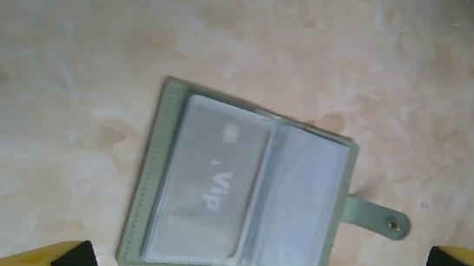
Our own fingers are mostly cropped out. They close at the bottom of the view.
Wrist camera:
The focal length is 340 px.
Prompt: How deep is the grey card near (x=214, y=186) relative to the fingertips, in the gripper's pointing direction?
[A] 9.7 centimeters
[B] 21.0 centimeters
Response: [A]

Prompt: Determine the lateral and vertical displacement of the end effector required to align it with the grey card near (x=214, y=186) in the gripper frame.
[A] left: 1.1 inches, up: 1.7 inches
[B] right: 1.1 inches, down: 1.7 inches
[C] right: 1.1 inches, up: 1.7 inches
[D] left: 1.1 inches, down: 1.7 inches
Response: [D]

